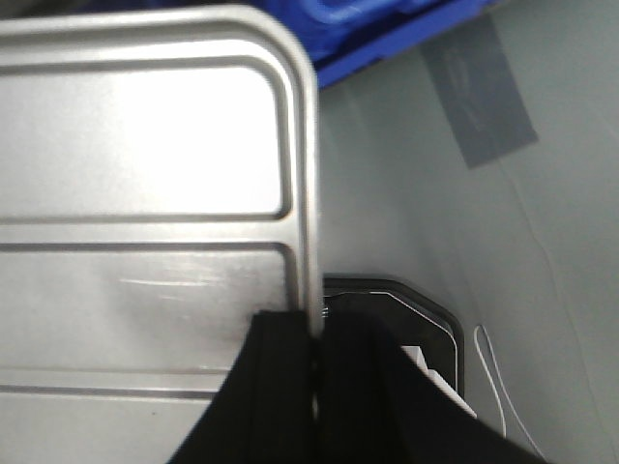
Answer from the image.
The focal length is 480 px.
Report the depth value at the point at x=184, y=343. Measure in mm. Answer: 132 millimetres
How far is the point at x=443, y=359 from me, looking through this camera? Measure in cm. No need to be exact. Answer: 119 centimetres
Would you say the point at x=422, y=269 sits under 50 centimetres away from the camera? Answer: no
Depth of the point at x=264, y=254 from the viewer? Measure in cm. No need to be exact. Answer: 12 centimetres
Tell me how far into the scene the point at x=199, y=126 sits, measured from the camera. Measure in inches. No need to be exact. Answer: 5 inches
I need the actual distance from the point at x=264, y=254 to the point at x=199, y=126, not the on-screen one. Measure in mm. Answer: 36 millimetres
